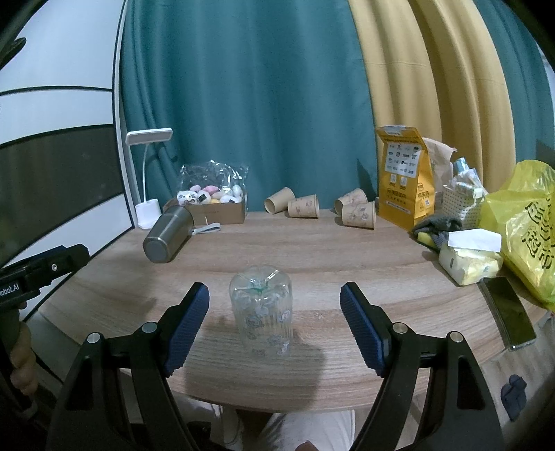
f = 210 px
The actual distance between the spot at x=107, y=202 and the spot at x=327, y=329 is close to 26.5 in.
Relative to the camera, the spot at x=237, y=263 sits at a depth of 16.6 in.
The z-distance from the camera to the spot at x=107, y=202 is 20.0 in.
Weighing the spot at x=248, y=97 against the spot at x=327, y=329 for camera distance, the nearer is the spot at x=327, y=329.
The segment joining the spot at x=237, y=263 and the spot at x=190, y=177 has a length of 14.5 in.
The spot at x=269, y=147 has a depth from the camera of 25.7 in.
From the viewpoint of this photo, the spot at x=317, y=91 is 20.9 in away.
